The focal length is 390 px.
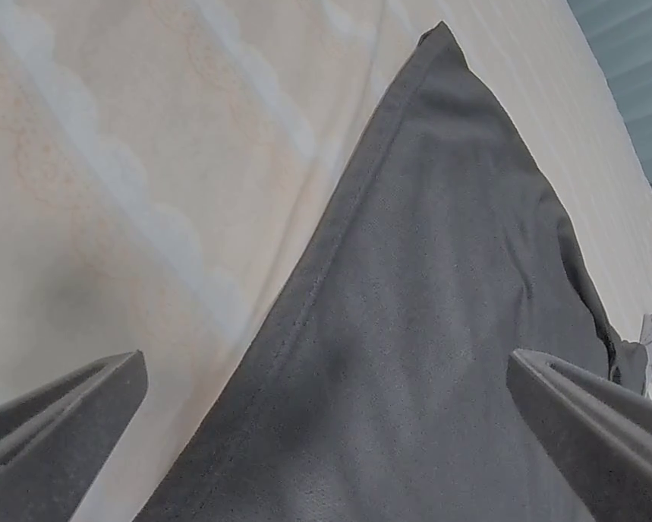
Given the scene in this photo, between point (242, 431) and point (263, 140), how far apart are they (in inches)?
4.32

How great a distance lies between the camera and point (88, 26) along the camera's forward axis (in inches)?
4.31

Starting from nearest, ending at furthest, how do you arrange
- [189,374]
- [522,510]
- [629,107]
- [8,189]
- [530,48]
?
[8,189] < [189,374] < [522,510] < [530,48] < [629,107]

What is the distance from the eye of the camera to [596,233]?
48.1 centimetres

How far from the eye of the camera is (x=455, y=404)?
205 mm

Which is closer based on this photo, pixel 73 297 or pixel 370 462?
pixel 73 297

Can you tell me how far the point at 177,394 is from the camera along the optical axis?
0.415ft

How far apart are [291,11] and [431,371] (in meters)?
0.194

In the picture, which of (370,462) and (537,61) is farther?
(537,61)

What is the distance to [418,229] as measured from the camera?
0.200 m

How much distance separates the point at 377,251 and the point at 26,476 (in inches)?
5.92

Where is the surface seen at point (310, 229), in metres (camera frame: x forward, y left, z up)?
(0.166, 0.007, 0.013)

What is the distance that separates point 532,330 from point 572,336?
0.091 m

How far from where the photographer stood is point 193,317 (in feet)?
0.435

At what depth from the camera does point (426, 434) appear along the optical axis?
7.36 inches

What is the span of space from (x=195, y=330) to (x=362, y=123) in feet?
0.426

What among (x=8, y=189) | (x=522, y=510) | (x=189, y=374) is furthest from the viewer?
(x=522, y=510)

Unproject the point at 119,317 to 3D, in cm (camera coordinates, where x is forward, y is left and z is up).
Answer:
(11.7, 6.4, -2.0)

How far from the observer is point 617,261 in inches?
21.49

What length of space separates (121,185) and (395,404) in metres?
0.142

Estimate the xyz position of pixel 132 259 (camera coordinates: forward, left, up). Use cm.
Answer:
(12.1, 6.2, -0.1)

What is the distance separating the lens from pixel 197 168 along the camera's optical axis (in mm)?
137

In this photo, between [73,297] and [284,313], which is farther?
[284,313]
